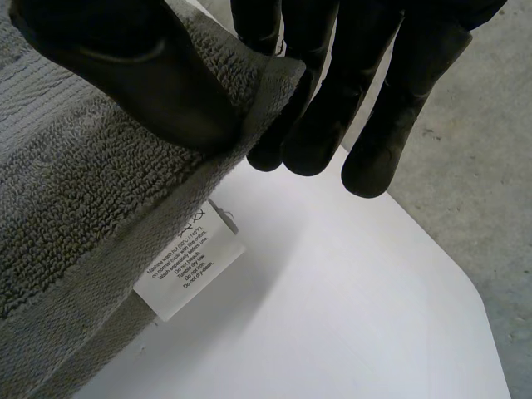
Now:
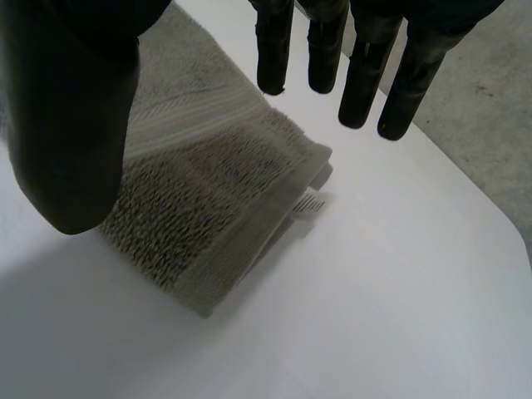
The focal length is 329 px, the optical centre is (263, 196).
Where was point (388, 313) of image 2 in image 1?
out of view
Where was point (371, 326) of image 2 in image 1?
out of view
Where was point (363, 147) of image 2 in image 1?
[294, 195]
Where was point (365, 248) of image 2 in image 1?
[277, 350]
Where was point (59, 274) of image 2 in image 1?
out of view
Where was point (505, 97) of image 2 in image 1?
[453, 141]
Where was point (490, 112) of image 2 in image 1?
[438, 156]
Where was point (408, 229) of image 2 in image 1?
[346, 307]
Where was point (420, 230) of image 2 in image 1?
[362, 307]
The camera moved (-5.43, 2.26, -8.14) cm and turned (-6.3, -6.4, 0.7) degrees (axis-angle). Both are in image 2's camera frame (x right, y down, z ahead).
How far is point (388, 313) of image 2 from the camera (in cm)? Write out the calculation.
Match in image 1: out of view, so can't triangulate
Depth ≈ 24.3 cm
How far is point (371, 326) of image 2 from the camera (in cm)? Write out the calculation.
Match in image 1: out of view, so can't triangulate
Depth ≈ 22.7 cm
